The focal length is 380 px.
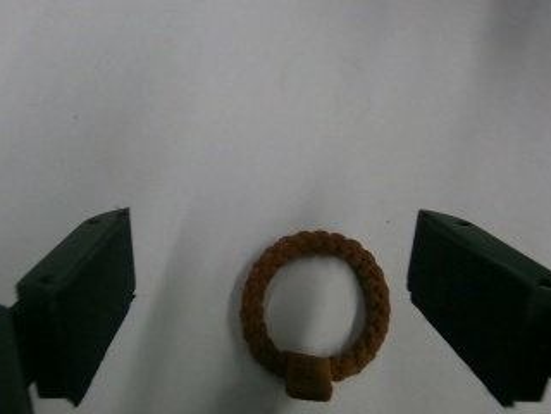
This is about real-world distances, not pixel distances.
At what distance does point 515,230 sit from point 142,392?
0.521ft

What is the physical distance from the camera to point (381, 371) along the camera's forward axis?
0.14m

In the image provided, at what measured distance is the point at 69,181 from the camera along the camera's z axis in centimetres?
13.0

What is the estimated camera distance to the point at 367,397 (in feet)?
0.44

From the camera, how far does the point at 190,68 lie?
0.15 meters

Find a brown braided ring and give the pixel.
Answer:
(315, 311)

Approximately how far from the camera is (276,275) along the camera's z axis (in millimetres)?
138

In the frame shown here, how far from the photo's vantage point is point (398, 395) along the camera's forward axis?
13.7 centimetres

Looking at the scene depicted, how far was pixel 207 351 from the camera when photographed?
0.415 feet

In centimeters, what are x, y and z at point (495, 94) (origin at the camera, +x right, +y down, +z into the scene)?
(10.1, -5.2, 18.2)

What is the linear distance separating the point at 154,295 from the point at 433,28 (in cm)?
17.4

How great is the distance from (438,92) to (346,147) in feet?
0.18

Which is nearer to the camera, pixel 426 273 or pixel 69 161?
pixel 426 273

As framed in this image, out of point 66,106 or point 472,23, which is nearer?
point 66,106

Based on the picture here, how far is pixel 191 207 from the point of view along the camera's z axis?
0.452 ft

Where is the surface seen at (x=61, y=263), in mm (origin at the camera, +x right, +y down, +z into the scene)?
(-40, 10, 66)

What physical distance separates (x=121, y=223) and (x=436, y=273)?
0.07 metres

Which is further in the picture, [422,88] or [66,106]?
[422,88]
